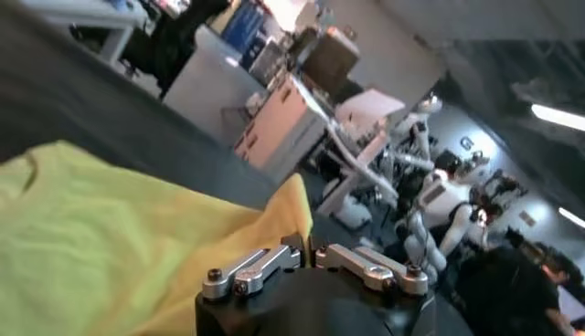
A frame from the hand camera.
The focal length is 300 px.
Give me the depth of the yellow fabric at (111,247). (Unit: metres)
0.244 metres.
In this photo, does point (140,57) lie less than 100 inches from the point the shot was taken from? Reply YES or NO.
YES
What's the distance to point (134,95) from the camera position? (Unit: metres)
Estimated at 0.454 metres.
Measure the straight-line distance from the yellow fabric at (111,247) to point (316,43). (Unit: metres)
They're about 2.119 metres apart.
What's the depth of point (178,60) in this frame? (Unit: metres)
I'd estimate 1.808 metres.
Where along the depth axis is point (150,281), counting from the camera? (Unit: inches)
That's 9.5 inches.
